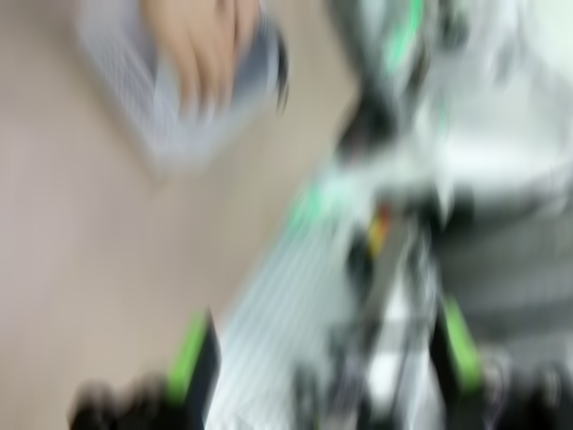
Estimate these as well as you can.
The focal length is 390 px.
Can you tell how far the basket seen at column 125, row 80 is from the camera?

~37.9 centimeters

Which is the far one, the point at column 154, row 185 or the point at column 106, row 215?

The point at column 154, row 185

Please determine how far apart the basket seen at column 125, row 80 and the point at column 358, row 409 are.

~82.5 centimeters

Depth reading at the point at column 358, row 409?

~83.7 centimeters

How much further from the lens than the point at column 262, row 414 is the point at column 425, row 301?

~55.0 centimeters

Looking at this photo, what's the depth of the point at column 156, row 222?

~44.1 centimeters

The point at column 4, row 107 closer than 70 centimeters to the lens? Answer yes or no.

Yes

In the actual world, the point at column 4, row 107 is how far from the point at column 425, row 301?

~127.2 centimeters

